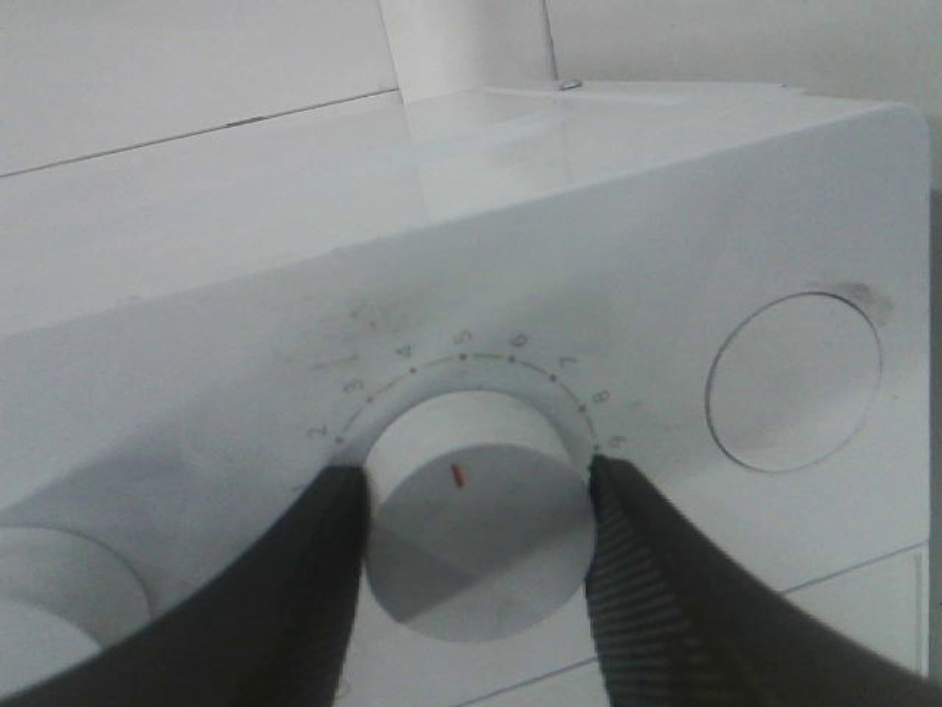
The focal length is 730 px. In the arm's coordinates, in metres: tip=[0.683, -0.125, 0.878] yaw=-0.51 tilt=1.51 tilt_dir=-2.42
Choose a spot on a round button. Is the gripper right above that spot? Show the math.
Round button: at (795, 380)
Spot straight below the gripper: (473, 515)
Gap right in the image ≈ -0.009 m (measured parallel to the ground, though from here the point appears right of the landing spot)
Gap up in the image ≈ -0.011 m (measured parallel to the ground, though from here the point appears above the landing spot)
Image right, in the arm's axes = (cos(yaw), sin(yaw)) = (cos(-0.51), sin(-0.51)) = (0.873, -0.488)
Image up, in the arm's axes = (-sin(yaw), cos(yaw)) = (0.488, 0.873)
Move = gap right × image right + gap up × image up = -0.009 × (0.873, -0.488) + (-0.011) × (0.488, 0.873) = (-0.013, -0.005) m
Target = tip + move = (0.683, -0.125) + (-0.013, -0.005) = (0.670, -0.130) m
Distance to move = √((-0.013)² + (-0.005)²) = 0.014 m
Lined up (within 0.02 m)? 0.014 < 0.02, so yes
